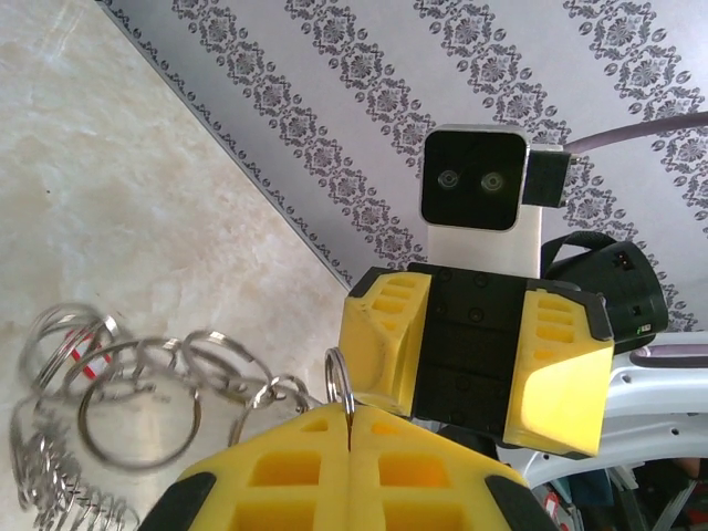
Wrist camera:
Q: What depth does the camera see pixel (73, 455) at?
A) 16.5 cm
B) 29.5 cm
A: B) 29.5 cm
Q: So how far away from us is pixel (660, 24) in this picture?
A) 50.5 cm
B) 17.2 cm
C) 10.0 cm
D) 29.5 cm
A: A) 50.5 cm
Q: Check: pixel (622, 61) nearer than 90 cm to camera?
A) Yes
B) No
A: A) Yes
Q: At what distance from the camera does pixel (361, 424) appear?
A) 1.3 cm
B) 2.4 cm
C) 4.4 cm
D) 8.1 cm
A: D) 8.1 cm
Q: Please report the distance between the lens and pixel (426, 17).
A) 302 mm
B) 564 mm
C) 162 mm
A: B) 564 mm
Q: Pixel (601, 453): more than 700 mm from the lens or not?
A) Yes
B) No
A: B) No
